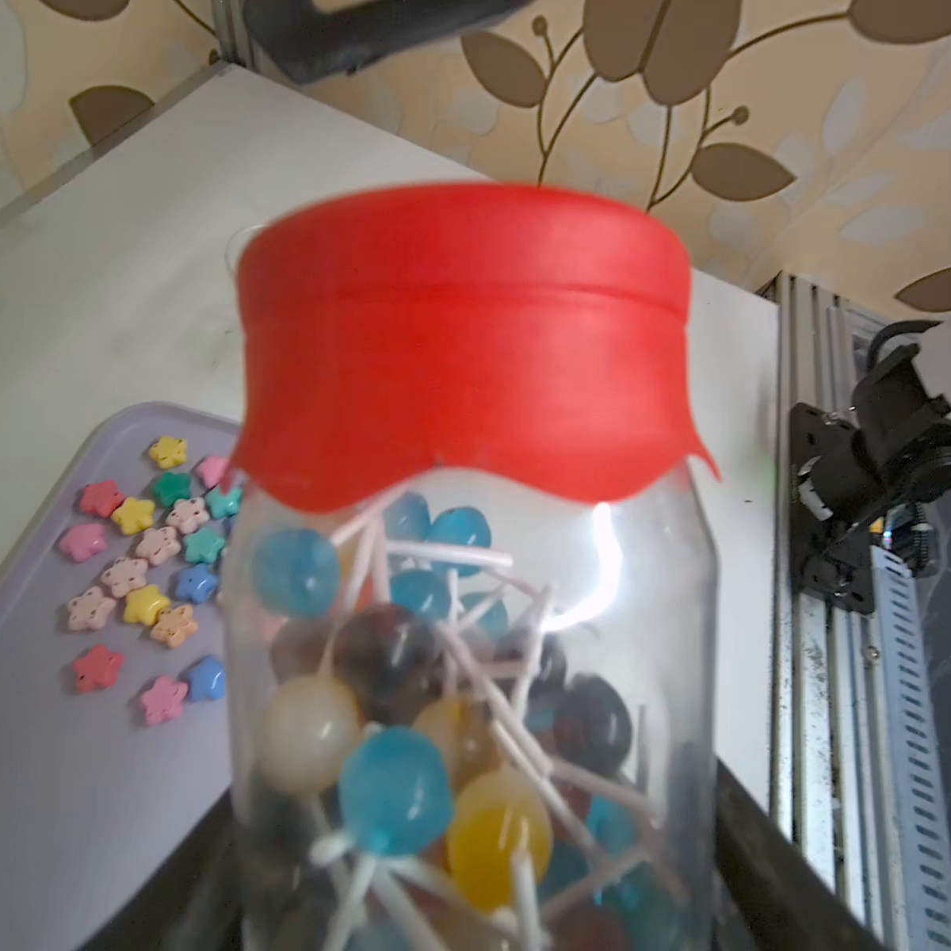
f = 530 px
What is the fingertip distance to the purple tray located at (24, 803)?
A: 216 mm B: 451 mm C: 312 mm D: 653 mm
C
In tool terms, how much left/right and up/down until the tool tip points at the red lid?
A: left by 2 mm and down by 76 mm B: left by 2 mm and up by 76 mm
B
